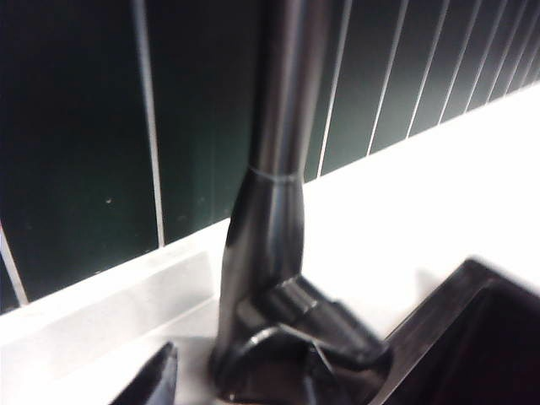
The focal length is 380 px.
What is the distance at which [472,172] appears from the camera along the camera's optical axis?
20.69 inches

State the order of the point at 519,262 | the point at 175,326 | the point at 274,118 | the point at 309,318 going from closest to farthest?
the point at 274,118
the point at 309,318
the point at 175,326
the point at 519,262

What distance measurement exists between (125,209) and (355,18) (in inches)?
8.03

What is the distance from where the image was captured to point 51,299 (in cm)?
20.5

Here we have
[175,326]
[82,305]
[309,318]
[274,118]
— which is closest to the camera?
[274,118]

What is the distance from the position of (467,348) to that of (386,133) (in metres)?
0.216

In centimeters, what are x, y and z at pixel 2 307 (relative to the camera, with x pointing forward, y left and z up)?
(19.1, 13.7, -5.2)

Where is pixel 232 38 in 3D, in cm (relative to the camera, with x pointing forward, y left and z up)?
(20.9, 2.4, 9.0)

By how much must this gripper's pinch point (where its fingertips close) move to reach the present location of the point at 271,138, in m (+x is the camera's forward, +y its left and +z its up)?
(0.054, -0.007, 0.063)

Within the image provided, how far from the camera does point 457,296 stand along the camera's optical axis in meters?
0.317

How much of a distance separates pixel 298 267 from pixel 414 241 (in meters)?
0.232

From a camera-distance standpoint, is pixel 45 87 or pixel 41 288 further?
pixel 41 288

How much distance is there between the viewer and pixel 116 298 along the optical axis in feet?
0.733

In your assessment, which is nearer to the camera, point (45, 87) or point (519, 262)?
point (45, 87)

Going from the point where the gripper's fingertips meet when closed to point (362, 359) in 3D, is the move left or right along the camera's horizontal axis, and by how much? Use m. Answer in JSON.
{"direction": "right", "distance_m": 0.043}

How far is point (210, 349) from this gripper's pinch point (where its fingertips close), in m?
0.168

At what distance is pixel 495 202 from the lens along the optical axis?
0.463m

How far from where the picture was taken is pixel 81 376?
22.5 centimetres

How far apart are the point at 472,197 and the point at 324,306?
370 mm

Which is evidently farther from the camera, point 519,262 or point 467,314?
point 519,262

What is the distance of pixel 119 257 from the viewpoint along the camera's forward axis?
8.91 inches

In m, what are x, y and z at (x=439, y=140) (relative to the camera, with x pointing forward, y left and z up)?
(0.466, -0.196, 0.076)

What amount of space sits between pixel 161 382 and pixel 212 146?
0.171m

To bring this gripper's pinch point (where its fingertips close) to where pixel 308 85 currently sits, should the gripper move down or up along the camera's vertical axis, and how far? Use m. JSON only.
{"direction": "up", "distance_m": 0.080}

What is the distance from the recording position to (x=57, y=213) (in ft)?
0.617

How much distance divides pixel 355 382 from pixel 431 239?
26.7 centimetres

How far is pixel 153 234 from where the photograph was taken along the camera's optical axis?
236mm
